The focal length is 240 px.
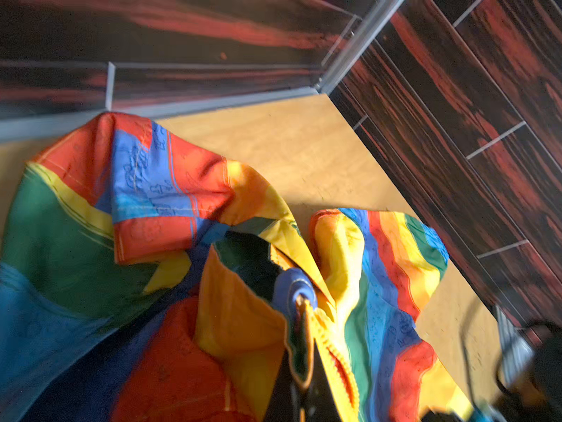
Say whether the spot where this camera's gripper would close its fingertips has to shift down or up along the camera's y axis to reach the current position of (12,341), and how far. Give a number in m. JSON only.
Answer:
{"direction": "down", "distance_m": 0.020}

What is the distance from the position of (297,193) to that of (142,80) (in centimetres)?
23.2

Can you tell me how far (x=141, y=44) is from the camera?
0.23 meters

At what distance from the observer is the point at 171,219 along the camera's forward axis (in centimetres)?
20.0

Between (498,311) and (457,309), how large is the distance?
239mm

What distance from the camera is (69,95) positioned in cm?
22.3

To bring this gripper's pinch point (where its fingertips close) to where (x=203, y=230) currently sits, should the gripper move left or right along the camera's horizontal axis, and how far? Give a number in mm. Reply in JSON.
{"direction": "left", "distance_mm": 74}

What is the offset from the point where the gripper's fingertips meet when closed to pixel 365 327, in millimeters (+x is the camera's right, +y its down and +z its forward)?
(111, 97, 221)

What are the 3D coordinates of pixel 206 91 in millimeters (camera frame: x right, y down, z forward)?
(-109, -165, 352)

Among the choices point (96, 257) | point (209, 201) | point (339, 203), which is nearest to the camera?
point (96, 257)

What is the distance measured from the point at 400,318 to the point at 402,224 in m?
0.17

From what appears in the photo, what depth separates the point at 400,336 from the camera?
1.115 feet

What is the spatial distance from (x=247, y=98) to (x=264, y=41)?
0.294ft

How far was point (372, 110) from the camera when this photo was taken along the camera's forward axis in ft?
1.94

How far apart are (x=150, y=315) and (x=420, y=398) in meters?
0.35

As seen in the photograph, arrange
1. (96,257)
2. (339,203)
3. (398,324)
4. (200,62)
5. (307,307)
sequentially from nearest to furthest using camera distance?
1. (307,307)
2. (96,257)
3. (200,62)
4. (398,324)
5. (339,203)

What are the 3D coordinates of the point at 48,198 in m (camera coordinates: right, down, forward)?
(-0.165, -0.008, 0.176)

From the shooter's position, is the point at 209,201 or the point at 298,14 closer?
the point at 209,201

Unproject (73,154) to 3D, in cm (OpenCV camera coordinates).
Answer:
(-16.3, -4.2, 19.3)

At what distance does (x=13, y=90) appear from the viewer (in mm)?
192

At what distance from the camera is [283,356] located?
8.3 centimetres

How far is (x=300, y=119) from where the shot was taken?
475 mm

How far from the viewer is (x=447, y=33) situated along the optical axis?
46.3cm

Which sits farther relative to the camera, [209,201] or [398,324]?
[398,324]

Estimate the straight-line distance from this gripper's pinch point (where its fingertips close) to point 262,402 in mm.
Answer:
35

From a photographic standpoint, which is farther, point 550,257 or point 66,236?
point 550,257

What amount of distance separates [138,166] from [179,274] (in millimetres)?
93
